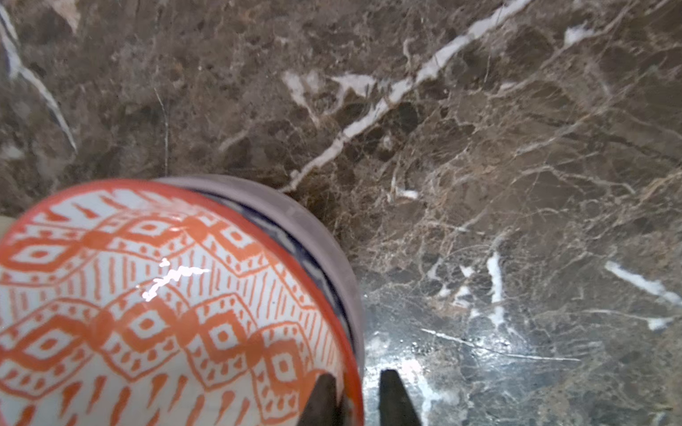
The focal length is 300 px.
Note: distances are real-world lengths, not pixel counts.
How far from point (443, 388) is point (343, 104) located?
0.156 m

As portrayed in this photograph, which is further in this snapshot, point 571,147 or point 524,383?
point 524,383

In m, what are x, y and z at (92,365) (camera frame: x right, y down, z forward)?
(-0.091, 0.053, 0.115)

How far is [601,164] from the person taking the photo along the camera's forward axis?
0.429ft

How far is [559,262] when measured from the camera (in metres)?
0.142

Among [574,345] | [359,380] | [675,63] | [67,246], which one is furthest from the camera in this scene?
[574,345]

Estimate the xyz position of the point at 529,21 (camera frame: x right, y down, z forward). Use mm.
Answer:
(82, -77, 125)

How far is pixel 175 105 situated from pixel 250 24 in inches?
2.10

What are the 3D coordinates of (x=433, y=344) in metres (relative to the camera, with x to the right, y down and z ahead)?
(0.052, 0.068, 0.162)

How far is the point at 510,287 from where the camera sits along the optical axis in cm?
14.9

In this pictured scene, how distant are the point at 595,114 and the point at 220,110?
0.176m

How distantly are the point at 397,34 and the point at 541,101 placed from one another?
71mm

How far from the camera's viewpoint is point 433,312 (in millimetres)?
158

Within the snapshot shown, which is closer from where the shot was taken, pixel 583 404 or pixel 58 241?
pixel 58 241

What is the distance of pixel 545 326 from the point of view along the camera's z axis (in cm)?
15.0

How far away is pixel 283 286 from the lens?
0.401 feet

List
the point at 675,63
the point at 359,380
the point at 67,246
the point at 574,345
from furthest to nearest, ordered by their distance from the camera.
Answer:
the point at 574,345 → the point at 675,63 → the point at 67,246 → the point at 359,380

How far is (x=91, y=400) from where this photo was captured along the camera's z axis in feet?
0.371

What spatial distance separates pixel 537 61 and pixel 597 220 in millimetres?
76

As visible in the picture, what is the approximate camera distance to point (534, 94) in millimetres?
130

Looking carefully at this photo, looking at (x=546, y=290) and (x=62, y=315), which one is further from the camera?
(x=546, y=290)

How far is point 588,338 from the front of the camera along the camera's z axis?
0.148 m
